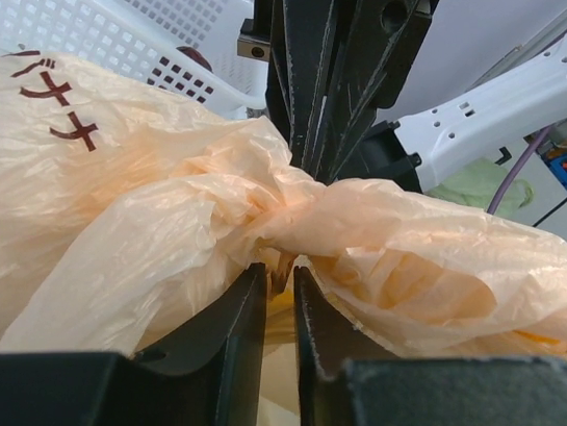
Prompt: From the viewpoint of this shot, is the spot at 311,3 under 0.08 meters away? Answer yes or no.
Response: No.

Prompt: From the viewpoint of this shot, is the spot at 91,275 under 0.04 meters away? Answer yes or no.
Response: No.

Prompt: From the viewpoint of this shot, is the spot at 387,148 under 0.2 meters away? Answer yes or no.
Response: No.

